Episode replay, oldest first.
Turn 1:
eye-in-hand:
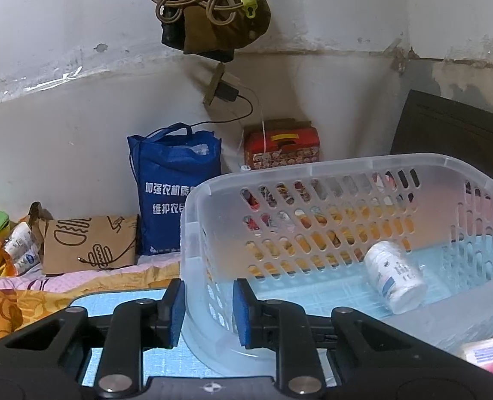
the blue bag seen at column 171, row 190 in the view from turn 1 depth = 0.845 meters.
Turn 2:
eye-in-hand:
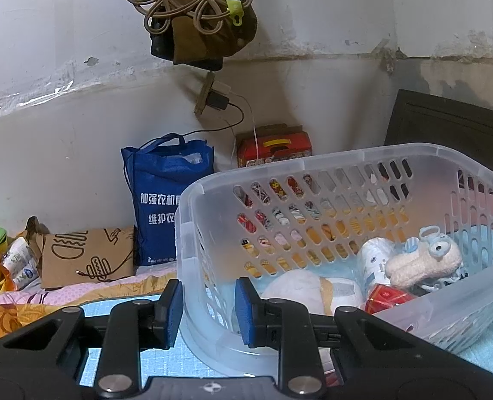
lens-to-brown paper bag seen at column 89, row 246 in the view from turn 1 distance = 0.851 meters.
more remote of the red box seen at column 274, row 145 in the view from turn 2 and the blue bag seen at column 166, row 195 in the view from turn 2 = The red box.
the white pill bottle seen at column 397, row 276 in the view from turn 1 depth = 0.245 meters.
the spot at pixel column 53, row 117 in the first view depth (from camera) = 0.772 meters.
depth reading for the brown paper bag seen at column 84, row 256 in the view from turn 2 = 0.849 meters.
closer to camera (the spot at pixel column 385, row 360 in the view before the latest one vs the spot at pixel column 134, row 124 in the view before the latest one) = The spot at pixel column 385, row 360 in the view before the latest one.
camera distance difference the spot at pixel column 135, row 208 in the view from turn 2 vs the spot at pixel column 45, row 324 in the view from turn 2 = 0.792 meters.
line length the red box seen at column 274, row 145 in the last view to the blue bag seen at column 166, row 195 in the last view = 0.400 meters.
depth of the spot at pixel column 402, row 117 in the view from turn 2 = 1.159 meters.
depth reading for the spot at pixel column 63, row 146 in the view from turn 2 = 0.809 meters.
